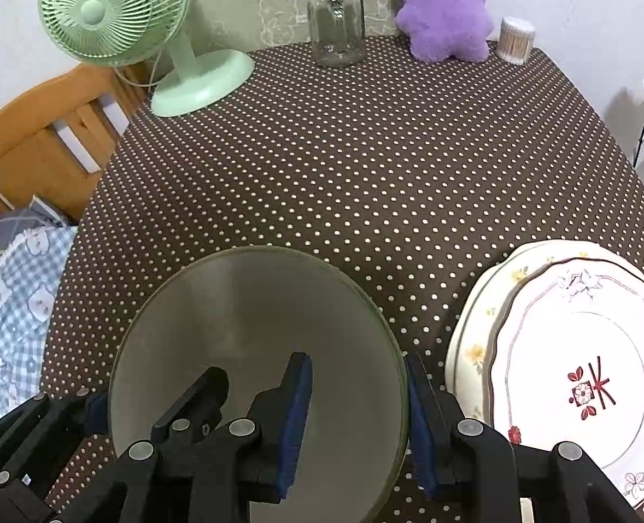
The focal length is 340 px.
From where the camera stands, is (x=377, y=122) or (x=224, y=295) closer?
(x=224, y=295)

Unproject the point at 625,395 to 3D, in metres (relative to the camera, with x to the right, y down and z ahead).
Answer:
(0.207, 0.091, 0.147)

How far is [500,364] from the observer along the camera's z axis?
0.520 feet

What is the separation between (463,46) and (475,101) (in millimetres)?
105

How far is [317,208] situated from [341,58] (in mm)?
253

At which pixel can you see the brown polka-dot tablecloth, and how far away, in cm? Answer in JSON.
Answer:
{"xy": [384, 166], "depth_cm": 30.7}

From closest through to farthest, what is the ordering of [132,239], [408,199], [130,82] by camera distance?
[408,199]
[132,239]
[130,82]

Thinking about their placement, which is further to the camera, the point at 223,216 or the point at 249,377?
the point at 223,216

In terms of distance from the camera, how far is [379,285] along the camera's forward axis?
0.247 meters

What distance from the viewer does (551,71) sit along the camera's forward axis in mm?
381

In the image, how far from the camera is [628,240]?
228mm

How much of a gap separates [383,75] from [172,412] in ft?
1.421

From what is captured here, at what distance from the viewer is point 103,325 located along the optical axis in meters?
0.266

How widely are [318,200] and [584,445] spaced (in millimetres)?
284

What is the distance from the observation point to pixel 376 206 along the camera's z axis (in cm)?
28.2

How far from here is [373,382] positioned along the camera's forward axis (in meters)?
0.108

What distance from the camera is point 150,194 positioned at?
0.339 m

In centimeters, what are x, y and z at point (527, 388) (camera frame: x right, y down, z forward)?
(11.9, 7.4, 15.9)
